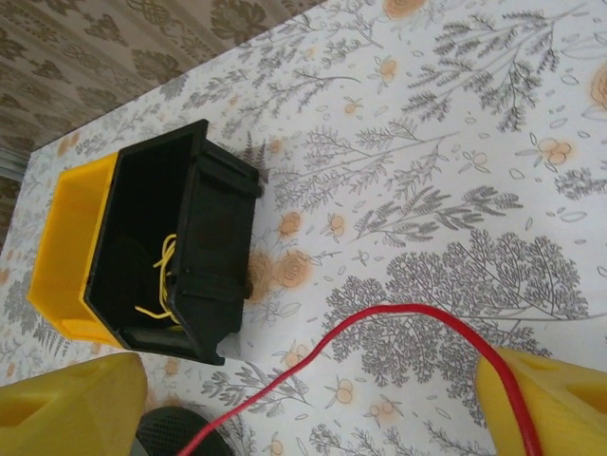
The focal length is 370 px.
[request] The yellow plastic bin @ (66, 252) would linger in the frame longest under a pan in which direction, right or left? Answer in JSON.
[reply] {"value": "left"}
[request] Does a rightward nudge carry the yellow plastic bin @ (66, 252) away from the centre or toward the centre of the image? Answer in JSON.
[reply] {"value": "toward the centre"}
[request] Which vertical rule-of-thirds line is the black plastic bin @ (201, 209) nearer to: right or left? Answer in JSON.
[reply] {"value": "left"}
